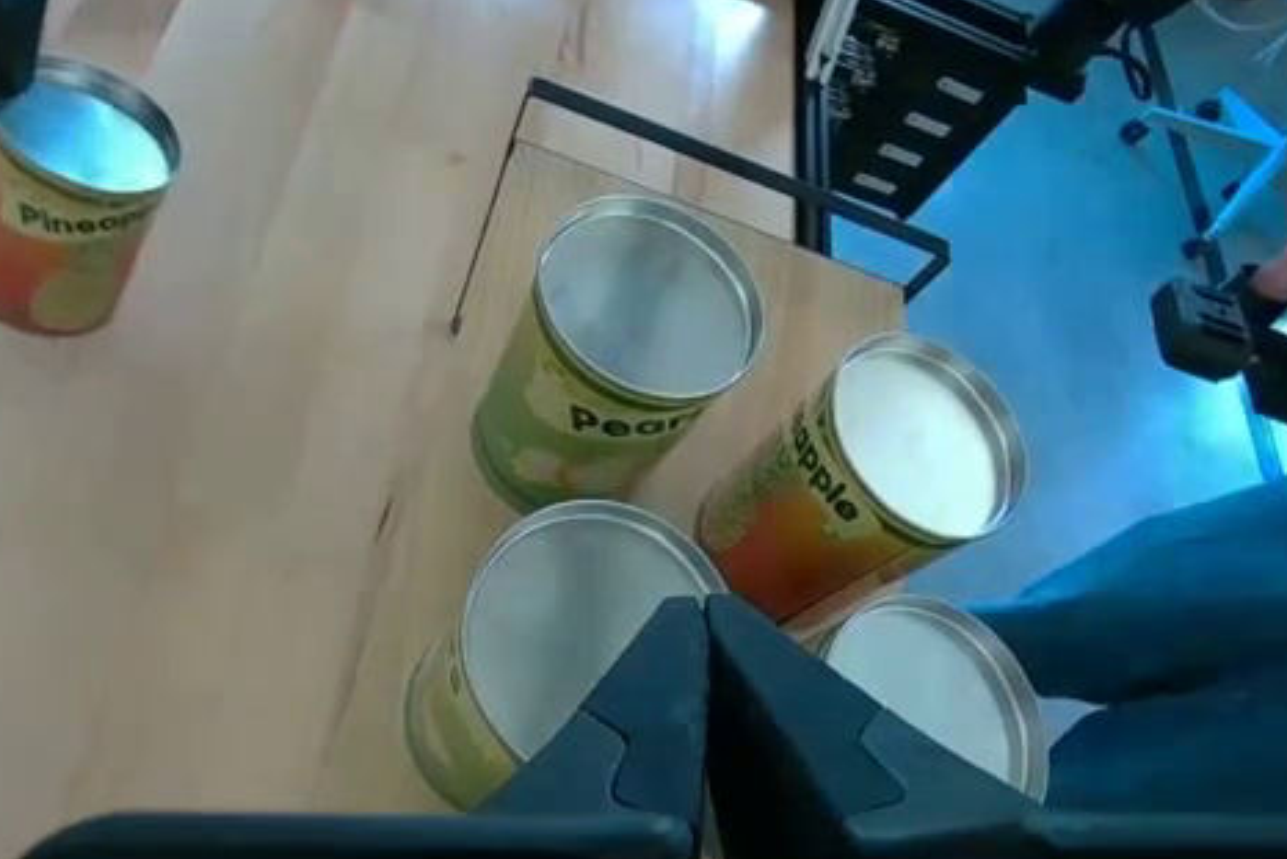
(1) If motion from the green can @ (639, 332)'s position to the orange-sided can @ (81, 150)'s position continued one more equal step, would it end up to the right or left of the orange-sided can @ (81, 150)?
a. left
b. right
Solution: a
(2) With y measured upward from the image's bottom edge, is the y of the orange-sided can @ (81, 150) greater than the y of the green can @ (639, 332)?
a. no
b. yes
Solution: b
(3) Suppose the orange pineapple can @ (879, 481) stays put and the orange-sided can @ (81, 150) is blown away from it. Would the orange-sided can @ (81, 150) drift to the right in the photo?
a. no
b. yes
Solution: a
